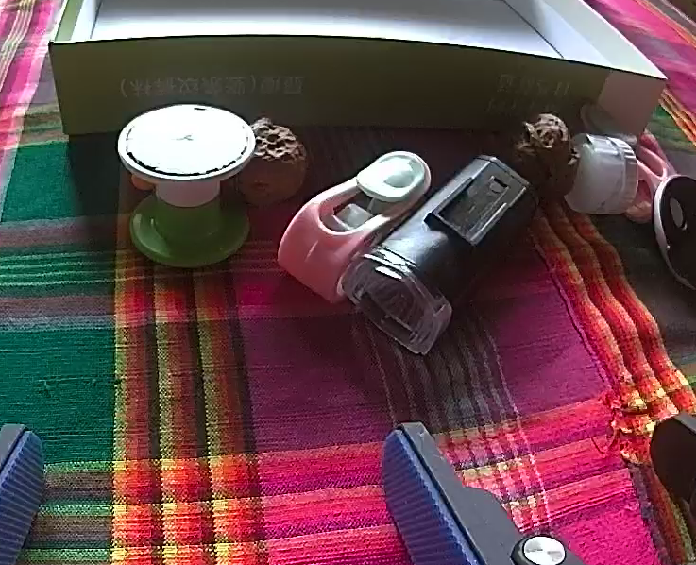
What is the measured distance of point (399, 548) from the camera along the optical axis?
0.370 feet

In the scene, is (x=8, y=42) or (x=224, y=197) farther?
(x=8, y=42)

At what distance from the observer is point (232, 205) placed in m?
0.156

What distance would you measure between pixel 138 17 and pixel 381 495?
9.12 inches

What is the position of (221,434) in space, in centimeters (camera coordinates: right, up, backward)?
(-2.7, -3.3, -12.3)

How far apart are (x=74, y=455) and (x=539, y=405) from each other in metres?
0.113

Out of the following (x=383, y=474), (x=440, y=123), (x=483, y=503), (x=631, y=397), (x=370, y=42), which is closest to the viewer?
(x=483, y=503)

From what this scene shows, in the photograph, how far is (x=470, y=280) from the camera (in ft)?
0.474

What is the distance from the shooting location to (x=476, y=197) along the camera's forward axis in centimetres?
15.8

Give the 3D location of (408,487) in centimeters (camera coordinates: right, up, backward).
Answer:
(1.2, -3.8, -10.4)

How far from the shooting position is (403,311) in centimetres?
14.0

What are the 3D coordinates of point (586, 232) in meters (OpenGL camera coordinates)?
(0.085, 0.017, -0.193)

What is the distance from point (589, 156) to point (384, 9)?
5.92 inches

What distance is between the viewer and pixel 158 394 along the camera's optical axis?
125 mm

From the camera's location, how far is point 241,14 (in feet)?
0.829

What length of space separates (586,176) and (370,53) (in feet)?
0.273

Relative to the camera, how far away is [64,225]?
15.4cm

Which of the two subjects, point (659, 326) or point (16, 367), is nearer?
point (16, 367)

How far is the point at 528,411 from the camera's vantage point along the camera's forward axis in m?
0.141

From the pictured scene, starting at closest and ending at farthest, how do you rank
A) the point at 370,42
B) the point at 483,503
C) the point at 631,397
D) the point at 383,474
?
the point at 483,503
the point at 383,474
the point at 631,397
the point at 370,42

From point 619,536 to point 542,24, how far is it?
0.874 feet

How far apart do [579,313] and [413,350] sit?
5.9 centimetres

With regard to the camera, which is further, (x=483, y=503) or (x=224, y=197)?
(x=224, y=197)
